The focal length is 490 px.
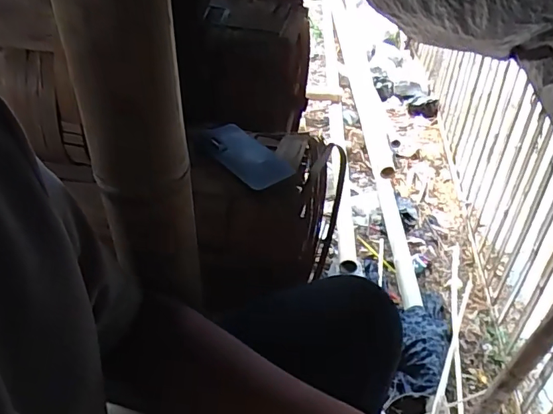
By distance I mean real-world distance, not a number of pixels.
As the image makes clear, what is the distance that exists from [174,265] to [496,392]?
1.03 metres

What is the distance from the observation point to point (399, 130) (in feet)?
8.14

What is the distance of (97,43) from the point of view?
33.0 cm

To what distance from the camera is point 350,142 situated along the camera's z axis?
229.0cm

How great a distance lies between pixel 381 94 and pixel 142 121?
2487mm

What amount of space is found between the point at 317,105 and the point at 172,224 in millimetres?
2100

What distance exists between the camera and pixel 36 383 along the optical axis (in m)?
0.31

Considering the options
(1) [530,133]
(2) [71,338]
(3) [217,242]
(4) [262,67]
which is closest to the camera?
(2) [71,338]

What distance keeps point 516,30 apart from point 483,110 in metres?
1.18

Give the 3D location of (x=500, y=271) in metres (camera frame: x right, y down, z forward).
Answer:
(0.823, 0.236, 1.786)

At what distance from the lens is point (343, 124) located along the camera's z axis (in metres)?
2.38

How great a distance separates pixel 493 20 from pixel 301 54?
42.0cm

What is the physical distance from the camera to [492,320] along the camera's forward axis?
5.277ft

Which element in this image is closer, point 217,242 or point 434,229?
point 217,242

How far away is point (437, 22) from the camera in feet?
3.73

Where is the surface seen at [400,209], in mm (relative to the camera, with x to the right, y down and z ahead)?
(509, 11, 1999)

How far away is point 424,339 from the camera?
1.39 m

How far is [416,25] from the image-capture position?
1237mm

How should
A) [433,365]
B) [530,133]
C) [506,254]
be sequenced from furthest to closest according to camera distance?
[506,254] > [530,133] > [433,365]

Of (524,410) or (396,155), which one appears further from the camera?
(396,155)

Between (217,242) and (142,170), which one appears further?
(217,242)

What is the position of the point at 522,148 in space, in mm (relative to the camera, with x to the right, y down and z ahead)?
(801, -192, 1580)

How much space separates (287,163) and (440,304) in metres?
1.07
